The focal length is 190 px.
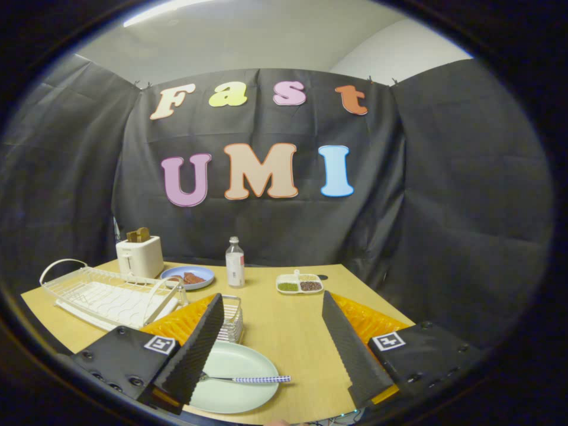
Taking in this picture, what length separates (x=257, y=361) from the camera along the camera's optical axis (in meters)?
0.224

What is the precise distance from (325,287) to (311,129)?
2.866 feet

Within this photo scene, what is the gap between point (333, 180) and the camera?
931 mm

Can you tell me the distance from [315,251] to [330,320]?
819 mm

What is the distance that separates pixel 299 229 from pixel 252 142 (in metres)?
0.556

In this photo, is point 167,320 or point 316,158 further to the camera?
point 316,158

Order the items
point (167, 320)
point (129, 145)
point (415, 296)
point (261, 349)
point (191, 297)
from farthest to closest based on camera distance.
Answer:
point (129, 145) > point (415, 296) > point (191, 297) > point (261, 349) > point (167, 320)

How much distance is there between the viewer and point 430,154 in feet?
2.277

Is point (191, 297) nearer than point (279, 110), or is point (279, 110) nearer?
point (191, 297)

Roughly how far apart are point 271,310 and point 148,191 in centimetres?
93.5

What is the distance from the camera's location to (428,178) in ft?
2.356

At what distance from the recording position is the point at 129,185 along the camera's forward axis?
0.837 meters

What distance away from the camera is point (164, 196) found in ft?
2.949

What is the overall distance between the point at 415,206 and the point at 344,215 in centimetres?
37.8

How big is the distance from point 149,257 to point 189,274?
0.547 feet

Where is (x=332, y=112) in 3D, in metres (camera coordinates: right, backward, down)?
(0.280, -0.946, -0.663)

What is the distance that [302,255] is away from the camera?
92.3 centimetres

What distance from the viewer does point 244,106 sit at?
0.928 m

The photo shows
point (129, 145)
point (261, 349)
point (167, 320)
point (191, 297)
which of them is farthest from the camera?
point (129, 145)

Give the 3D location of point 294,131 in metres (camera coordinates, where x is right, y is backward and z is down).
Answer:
(0.061, -0.944, -0.499)

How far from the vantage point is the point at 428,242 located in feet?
2.280

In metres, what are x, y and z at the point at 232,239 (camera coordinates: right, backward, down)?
(-0.165, -0.607, 0.099)

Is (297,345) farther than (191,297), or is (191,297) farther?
(191,297)
